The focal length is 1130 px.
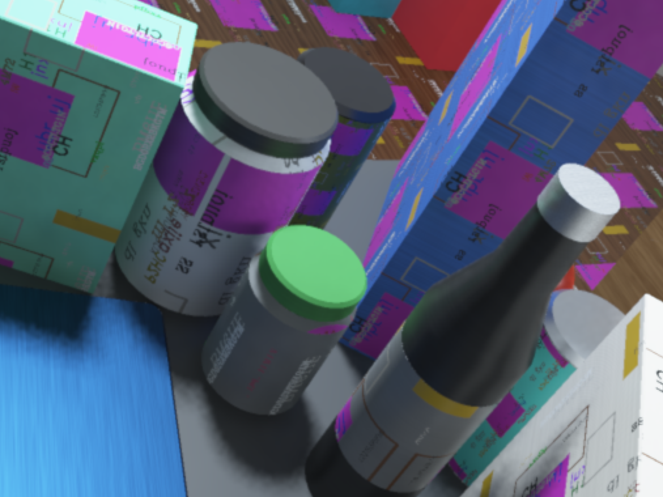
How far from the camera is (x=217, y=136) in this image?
569mm

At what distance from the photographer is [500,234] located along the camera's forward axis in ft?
2.02

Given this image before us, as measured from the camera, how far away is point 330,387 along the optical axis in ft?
2.17

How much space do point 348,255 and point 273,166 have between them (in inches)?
2.47

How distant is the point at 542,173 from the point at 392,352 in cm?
12.8

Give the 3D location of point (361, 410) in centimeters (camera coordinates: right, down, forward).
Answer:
(1.5, 8.1, 56.1)

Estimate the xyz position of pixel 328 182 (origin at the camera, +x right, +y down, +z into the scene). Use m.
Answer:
(-0.002, -0.040, 0.680)

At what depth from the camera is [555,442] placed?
1.696 ft

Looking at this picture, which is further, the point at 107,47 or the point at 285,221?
the point at 285,221

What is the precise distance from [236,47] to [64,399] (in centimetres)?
20.4

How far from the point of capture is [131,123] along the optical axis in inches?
21.71

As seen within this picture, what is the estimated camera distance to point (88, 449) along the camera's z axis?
0.55m

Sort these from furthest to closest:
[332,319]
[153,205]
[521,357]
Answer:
[153,205] → [332,319] → [521,357]

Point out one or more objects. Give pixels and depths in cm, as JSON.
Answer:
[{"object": "jar", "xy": [284, 319], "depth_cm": 56.8}, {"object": "box", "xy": [55, 123], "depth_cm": 55.2}, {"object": "bottle", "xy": [453, 360], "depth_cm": 51.1}]

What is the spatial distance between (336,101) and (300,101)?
0.06 m

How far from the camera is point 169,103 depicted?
54.3 centimetres

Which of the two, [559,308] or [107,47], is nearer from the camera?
[107,47]

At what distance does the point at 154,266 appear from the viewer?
62.5cm
